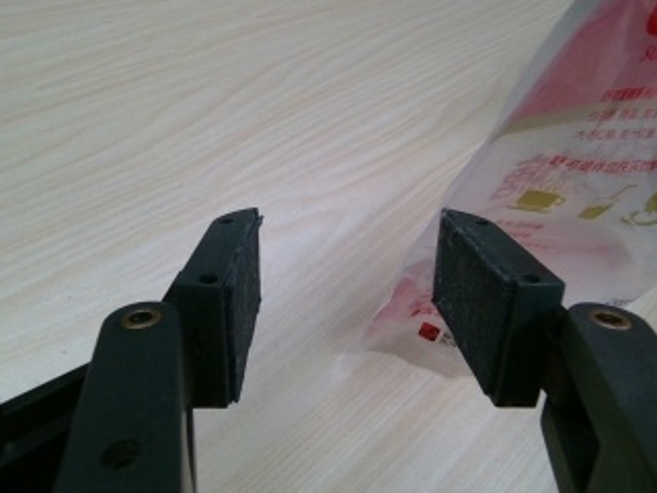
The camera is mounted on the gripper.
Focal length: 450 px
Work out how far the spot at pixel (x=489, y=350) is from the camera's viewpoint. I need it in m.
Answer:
It's about 0.086 m away.
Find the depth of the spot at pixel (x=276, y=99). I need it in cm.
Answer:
Its depth is about 31.1 cm.
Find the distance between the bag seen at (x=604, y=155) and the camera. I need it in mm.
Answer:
106 mm or so.
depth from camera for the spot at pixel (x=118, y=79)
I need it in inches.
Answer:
About 11.6 in.
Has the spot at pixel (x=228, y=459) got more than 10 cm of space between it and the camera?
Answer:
yes
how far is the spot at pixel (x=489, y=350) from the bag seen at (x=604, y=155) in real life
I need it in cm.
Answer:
Estimated: 5.7 cm.
